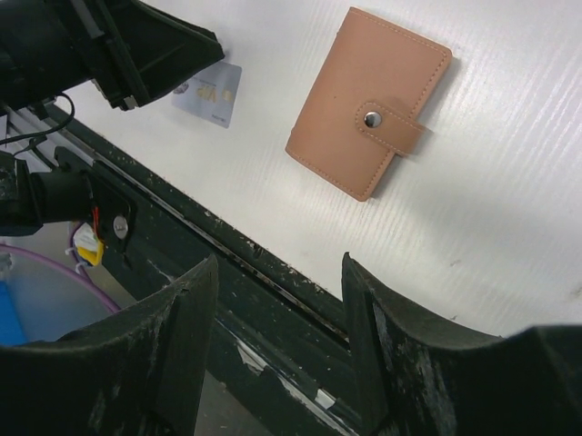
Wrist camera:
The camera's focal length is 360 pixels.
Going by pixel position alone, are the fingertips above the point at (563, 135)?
No.
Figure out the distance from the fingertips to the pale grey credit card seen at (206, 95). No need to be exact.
From the end effector fingertips to the pale grey credit card seen at (206, 95) it is 0.24 metres.
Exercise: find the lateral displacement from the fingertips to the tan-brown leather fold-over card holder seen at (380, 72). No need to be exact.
To line the gripper up with the tan-brown leather fold-over card holder, it needs to move 0.06 metres right.
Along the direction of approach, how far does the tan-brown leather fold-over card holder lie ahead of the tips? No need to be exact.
Projected onto the approach axis, the distance from the fingertips to the tan-brown leather fold-over card holder comes to 0.13 metres.
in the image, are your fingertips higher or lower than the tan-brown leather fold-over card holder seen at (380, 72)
In the image, the fingertips appear lower than the tan-brown leather fold-over card holder seen at (380, 72).
